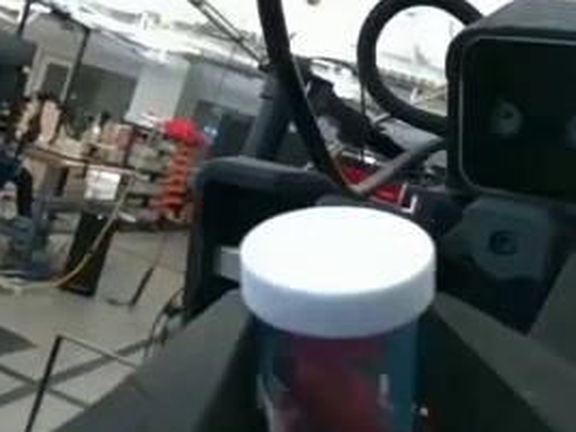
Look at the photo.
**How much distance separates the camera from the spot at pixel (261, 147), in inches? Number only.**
38.5

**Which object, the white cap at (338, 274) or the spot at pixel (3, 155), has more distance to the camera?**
spot at pixel (3, 155)

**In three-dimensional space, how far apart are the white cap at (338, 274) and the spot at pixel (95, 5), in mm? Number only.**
5800

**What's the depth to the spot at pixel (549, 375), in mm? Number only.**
76

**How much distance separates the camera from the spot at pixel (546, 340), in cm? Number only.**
13.1

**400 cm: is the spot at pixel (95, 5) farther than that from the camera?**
yep

